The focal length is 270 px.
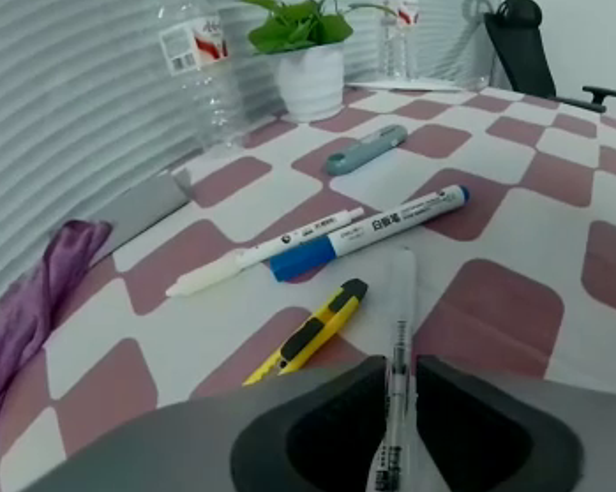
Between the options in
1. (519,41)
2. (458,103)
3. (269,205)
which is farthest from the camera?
(519,41)

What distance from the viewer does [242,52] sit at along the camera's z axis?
371 mm

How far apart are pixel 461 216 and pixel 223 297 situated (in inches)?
6.76

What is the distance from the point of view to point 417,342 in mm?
119

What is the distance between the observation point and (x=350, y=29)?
277mm

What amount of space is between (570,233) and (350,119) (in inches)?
12.01

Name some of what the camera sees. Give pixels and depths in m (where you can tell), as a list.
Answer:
- yellow utility knife [308, 330]: 0.132 m
- thin pen [398, 418]
- blue-capped marker [389, 217]: 0.163 m
- white marker [256, 258]: 0.183 m

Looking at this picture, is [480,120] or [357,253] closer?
[357,253]

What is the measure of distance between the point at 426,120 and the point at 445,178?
14.3cm

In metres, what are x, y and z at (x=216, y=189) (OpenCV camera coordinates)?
(-0.096, -0.056, 0.281)

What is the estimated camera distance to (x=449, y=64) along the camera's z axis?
79.0cm

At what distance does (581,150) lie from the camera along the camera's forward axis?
181 millimetres

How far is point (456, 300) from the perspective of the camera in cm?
12.6

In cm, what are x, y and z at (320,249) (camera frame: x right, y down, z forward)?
(0.7, 0.2, 16.3)

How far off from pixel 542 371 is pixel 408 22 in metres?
0.527

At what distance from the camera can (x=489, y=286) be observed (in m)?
0.124

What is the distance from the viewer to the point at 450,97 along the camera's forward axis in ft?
1.140

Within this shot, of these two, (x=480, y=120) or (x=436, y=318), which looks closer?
(x=436, y=318)
